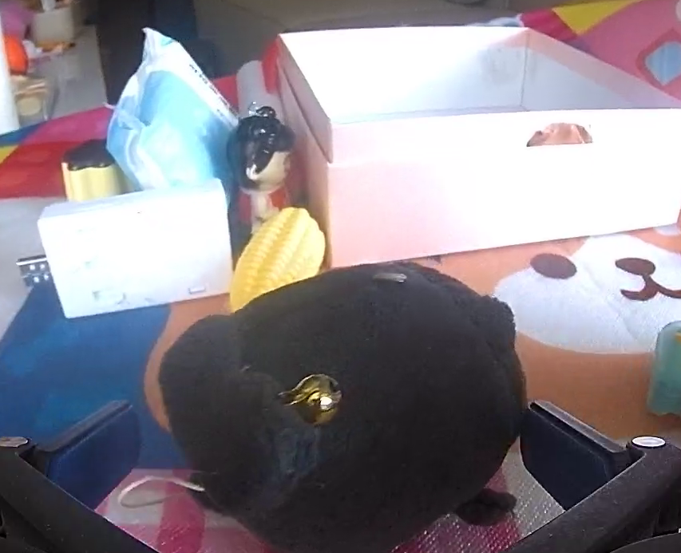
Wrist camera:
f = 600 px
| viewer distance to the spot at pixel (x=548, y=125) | 10.0 inches. |
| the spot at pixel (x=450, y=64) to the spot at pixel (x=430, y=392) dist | 14.0 inches. |
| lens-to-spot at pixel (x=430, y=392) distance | 4.8 inches. |
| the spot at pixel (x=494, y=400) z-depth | 5.0 inches. |
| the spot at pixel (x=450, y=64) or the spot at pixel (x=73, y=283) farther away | The spot at pixel (x=450, y=64). |
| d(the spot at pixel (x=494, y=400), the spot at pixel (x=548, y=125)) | 6.6 inches. |
